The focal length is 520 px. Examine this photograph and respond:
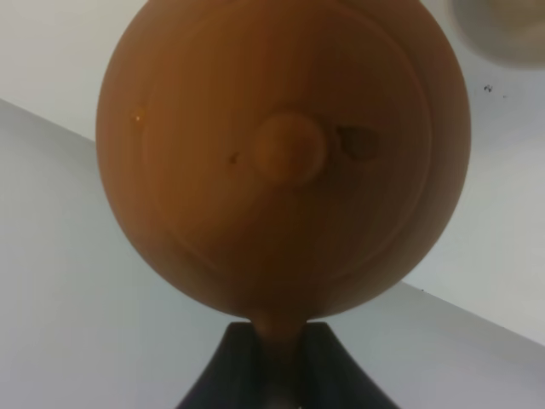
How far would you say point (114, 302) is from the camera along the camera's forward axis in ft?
1.207

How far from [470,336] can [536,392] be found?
0.213 feet

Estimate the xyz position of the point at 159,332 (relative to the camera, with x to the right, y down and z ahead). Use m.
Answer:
(-0.079, 0.092, 0.368)

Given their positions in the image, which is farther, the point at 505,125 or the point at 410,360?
the point at 410,360

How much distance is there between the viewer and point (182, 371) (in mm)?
365

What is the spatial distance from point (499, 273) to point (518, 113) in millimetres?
109

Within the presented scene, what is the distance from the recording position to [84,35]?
0.318 meters

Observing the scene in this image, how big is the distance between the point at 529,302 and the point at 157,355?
24.8 cm

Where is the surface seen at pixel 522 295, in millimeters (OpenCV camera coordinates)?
(154, 57, 321)

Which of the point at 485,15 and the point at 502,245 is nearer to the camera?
the point at 485,15

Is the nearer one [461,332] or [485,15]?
[485,15]

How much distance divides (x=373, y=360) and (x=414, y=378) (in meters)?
0.031

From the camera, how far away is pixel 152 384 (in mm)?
363

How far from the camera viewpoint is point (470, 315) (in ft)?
1.157

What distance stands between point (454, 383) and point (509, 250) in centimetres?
12.5

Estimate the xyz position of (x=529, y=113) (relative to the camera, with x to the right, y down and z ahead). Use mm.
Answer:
(120, -41, 244)

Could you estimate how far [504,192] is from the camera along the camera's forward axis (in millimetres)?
278

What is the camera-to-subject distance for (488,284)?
322 mm

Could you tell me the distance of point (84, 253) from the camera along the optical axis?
0.375 m

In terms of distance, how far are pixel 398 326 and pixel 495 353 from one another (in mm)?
71

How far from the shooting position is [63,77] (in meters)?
0.359
